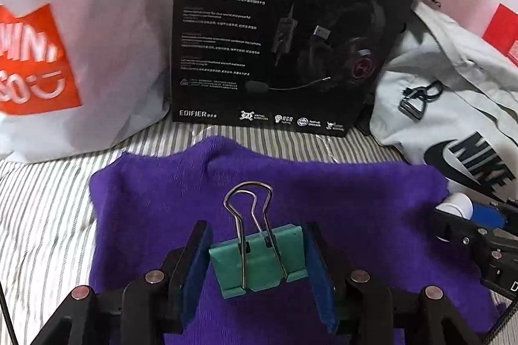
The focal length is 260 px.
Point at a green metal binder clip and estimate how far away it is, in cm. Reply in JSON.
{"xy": [273, 254], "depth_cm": 10.5}
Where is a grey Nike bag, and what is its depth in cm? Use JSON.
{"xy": [447, 73], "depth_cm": 21.0}
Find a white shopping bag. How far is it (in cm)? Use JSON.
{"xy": [62, 54], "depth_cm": 11.1}
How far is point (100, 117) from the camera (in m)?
0.184
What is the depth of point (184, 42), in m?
0.199
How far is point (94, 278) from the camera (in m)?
0.125
